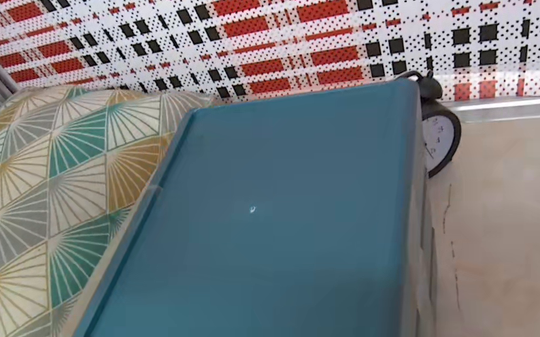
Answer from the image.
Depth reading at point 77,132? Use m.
around 0.564 m
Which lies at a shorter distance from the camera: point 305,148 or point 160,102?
point 305,148
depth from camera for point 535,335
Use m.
around 0.378 m
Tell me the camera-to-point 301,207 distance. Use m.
around 0.263 m
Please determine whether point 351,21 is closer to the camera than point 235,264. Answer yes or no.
no
